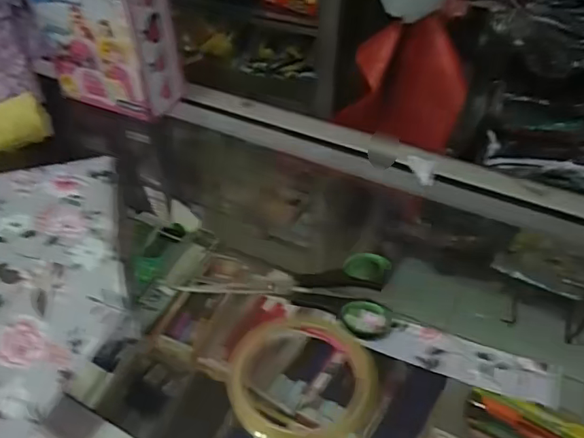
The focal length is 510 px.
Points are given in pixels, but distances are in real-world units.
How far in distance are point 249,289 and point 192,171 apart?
1.314 meters

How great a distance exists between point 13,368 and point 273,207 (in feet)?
4.665

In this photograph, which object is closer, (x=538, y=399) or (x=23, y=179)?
(x=538, y=399)

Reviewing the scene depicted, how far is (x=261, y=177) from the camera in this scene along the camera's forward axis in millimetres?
1659

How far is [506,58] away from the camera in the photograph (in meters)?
1.243

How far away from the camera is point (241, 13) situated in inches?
49.43

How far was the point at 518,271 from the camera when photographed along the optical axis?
140.6 centimetres

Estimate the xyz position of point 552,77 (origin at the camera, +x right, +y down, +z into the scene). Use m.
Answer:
(0.485, -0.256, 1.073)

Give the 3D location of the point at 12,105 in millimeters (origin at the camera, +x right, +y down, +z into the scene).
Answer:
(-273, -108, 493)

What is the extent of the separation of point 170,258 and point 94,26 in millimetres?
302

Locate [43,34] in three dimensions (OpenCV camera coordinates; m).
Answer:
(-0.262, -0.190, 0.545)

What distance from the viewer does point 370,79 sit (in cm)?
114.3

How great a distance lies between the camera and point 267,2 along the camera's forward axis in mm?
1214

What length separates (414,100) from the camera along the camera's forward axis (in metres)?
1.103

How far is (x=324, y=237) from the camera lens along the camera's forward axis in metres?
1.681

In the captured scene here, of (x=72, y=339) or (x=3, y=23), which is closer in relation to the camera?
(x=72, y=339)

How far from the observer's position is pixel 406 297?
63.75 inches

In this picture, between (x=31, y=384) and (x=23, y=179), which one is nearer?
(x=31, y=384)

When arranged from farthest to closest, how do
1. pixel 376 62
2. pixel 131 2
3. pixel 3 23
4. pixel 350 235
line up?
pixel 350 235, pixel 376 62, pixel 3 23, pixel 131 2

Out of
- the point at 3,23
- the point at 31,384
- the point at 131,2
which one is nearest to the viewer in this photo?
the point at 31,384

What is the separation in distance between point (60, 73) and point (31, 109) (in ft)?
0.262

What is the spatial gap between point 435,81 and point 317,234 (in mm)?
717

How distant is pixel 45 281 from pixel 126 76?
0.286 meters
